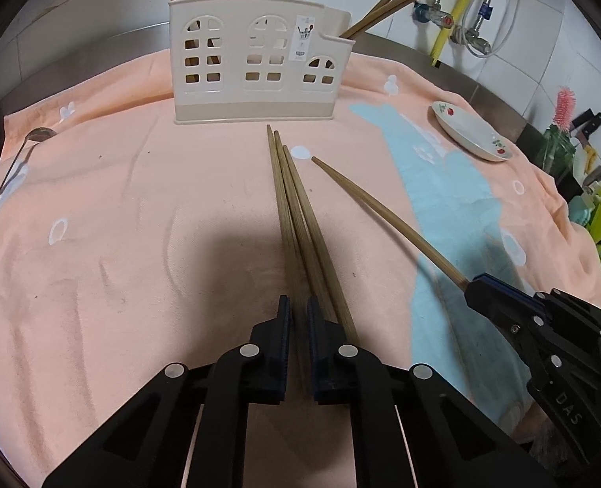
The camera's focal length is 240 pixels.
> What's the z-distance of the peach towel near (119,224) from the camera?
13.9 cm.
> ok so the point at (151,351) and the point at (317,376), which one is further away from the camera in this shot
The point at (151,351).
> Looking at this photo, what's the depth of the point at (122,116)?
21.9 cm.
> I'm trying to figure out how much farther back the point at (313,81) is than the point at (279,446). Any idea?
13.6 cm.
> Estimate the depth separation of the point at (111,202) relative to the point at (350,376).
7.6 cm.
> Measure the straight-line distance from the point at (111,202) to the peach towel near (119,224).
2.8 cm.
